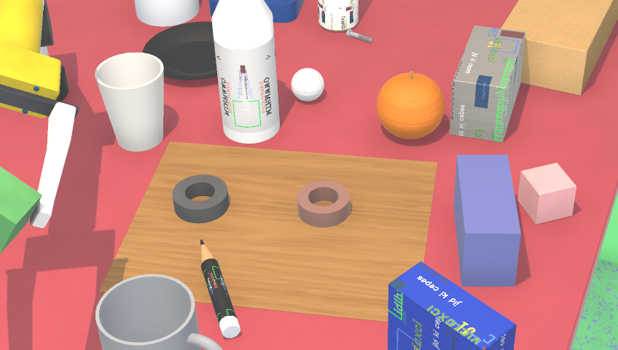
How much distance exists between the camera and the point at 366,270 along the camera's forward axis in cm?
106.0

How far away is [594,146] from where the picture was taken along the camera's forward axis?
1207mm

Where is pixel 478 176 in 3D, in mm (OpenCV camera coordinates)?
(168, 2, 1063)

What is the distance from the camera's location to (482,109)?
1.20m

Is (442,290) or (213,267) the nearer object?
(442,290)

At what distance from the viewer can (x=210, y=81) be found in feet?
4.41

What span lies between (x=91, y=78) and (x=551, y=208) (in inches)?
23.90

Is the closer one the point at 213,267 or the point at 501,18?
the point at 213,267

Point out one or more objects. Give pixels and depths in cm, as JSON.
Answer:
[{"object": "cup", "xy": [134, 103], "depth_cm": 118.1}, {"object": "block", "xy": [486, 221], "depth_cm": 100.9}]

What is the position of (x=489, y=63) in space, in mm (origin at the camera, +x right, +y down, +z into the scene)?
(205, -126, 1212)

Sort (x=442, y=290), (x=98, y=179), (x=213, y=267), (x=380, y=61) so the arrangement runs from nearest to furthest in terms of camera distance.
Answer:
1. (x=442, y=290)
2. (x=213, y=267)
3. (x=98, y=179)
4. (x=380, y=61)

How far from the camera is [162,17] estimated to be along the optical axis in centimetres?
144.6

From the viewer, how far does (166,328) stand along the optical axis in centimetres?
96.1

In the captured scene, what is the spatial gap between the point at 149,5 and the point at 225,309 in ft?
1.90

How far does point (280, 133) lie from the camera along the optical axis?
1.25 metres

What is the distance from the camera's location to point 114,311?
923mm

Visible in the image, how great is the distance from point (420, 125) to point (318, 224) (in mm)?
176

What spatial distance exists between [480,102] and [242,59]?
27.0 centimetres
